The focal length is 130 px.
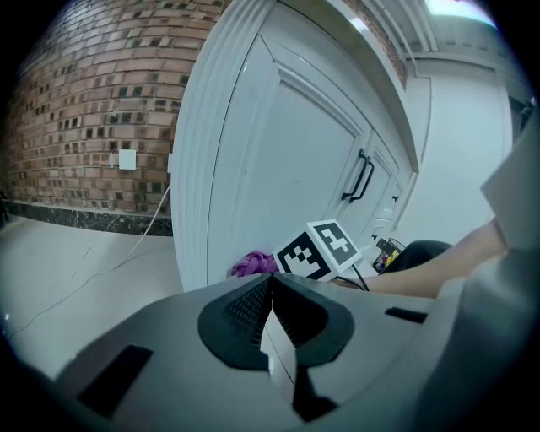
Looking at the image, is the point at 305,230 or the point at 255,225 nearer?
the point at 305,230

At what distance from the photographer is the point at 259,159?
0.16 meters

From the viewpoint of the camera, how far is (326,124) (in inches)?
6.73

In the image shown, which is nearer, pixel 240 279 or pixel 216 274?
pixel 240 279

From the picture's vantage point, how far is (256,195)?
18.3cm

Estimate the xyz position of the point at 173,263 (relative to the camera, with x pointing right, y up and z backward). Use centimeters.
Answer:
(-43.0, -22.3, -46.6)

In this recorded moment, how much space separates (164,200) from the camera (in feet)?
1.65

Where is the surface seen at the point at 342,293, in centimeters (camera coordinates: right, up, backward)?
(4.6, -5.1, -6.7)

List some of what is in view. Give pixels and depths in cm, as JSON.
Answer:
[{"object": "cloth", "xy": [254, 265], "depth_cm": 22.3}]

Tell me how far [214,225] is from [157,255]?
0.56 metres

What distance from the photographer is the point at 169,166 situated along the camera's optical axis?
0.45 metres

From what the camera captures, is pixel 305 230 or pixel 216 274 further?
pixel 216 274

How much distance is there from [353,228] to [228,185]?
40.6 centimetres

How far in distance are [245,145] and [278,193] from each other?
0.287 ft

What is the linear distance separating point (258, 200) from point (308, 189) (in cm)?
9.5

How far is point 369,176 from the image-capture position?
243 millimetres

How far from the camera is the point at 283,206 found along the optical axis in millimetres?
216

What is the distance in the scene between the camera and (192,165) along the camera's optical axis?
0.13 meters
